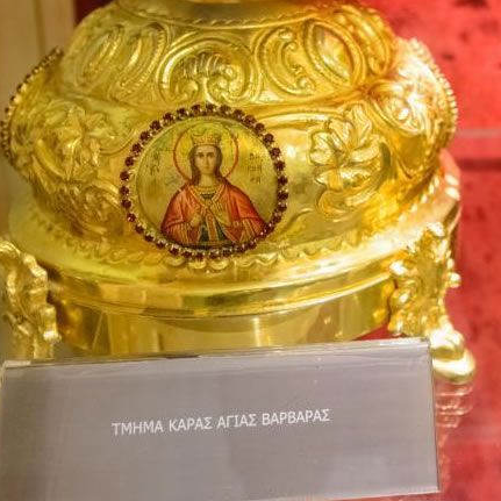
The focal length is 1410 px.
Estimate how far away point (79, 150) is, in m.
0.514
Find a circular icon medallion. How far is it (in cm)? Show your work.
Location: (205, 183)
Opposite edges: (120, 188), (286, 176)
Size in the image = √((286 - 120)² + (188 - 176)²) = 166 px
Real size ≈ 5.9 cm
Depth = focal length × real size / size in the image = 1410 × 5.9 / 166 = 50.1 cm
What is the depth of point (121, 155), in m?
0.507
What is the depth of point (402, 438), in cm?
47.1
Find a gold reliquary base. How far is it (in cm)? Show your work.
Location: (259, 308)
Opposite edges: (5, 319), (458, 284)
Size in the image = √((458 - 5)² + (319 - 284)²) = 454 px
Real size ≈ 16.6 cm
Depth = focal length × real size / size in the image = 1410 × 16.6 / 454 = 51.6 cm
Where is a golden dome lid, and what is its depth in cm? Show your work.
Location: (229, 143)
Opposite edges: (20, 171), (452, 115)
Size in the image = √((452 - 20)² + (171 - 115)²) = 436 px
Real size ≈ 16.0 cm
Depth = focal length × real size / size in the image = 1410 × 16.0 / 436 = 51.7 cm
